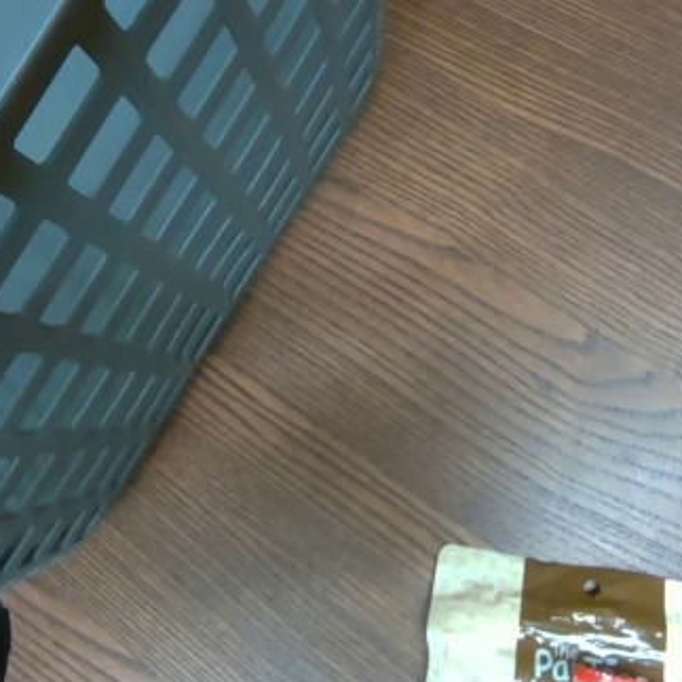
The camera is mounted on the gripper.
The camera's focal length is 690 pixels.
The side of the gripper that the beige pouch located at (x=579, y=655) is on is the right.
